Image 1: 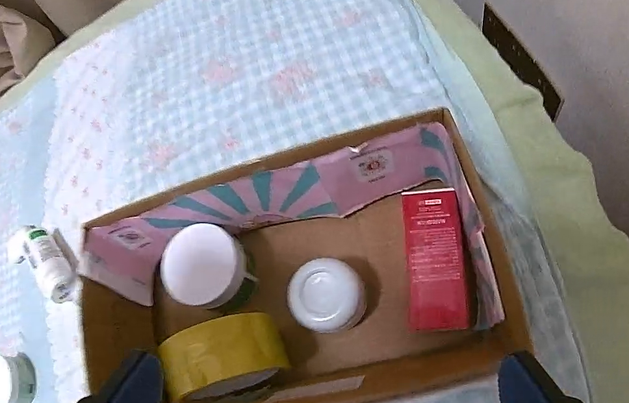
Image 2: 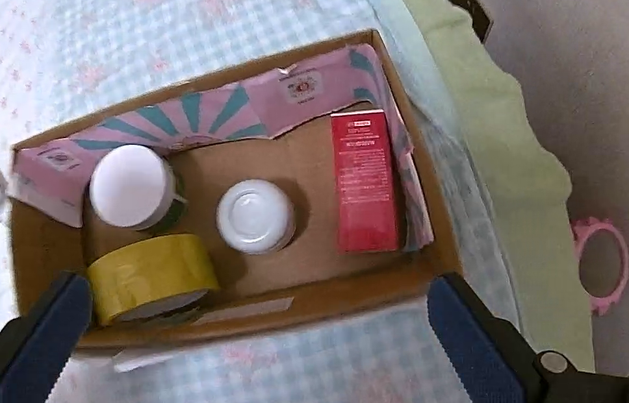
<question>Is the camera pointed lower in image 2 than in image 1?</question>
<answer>Yes.</answer>
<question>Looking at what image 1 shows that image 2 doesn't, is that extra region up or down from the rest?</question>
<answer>Up.</answer>
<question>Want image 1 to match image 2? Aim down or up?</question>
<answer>Down.</answer>
